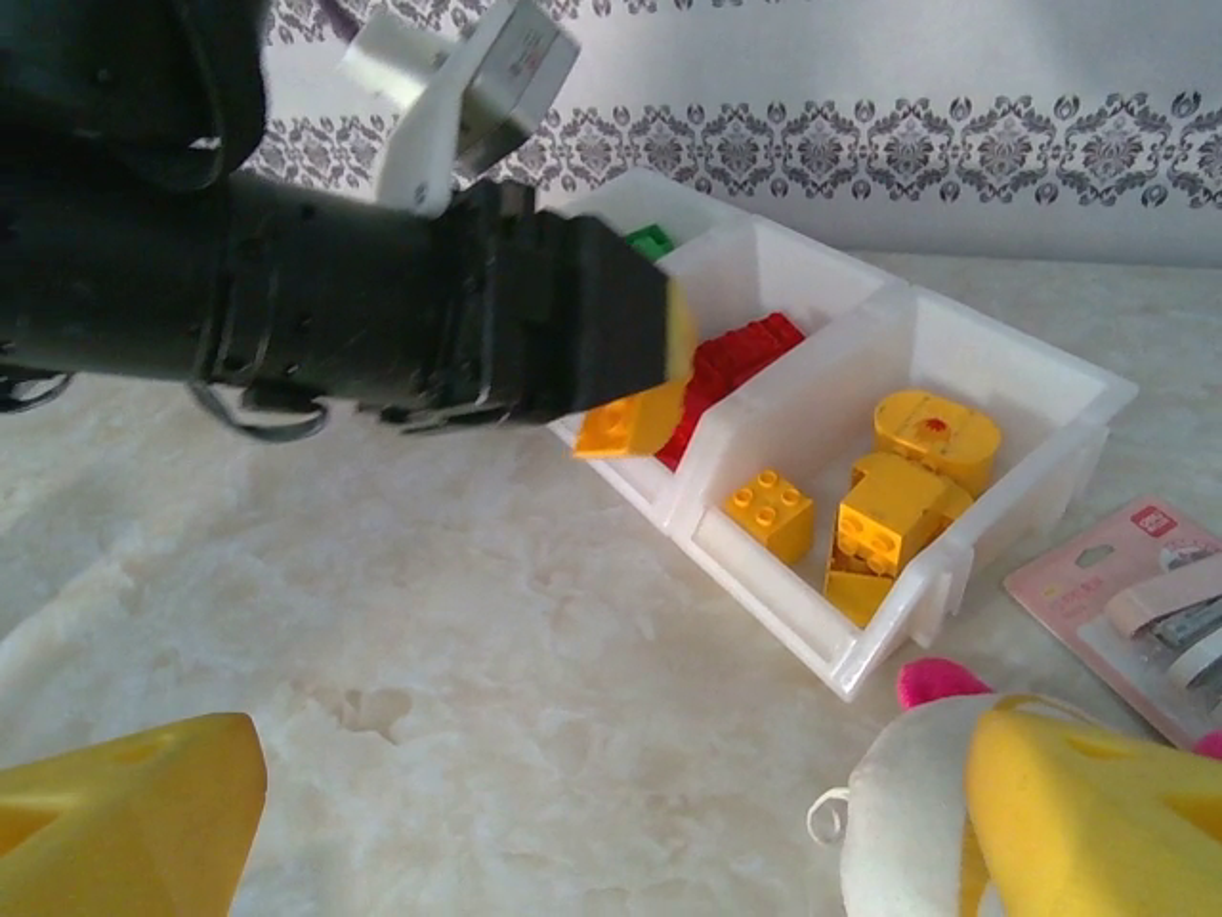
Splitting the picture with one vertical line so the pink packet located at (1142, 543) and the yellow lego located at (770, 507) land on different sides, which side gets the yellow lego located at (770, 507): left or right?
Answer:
Left.
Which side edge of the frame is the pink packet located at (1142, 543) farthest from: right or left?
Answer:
Left.
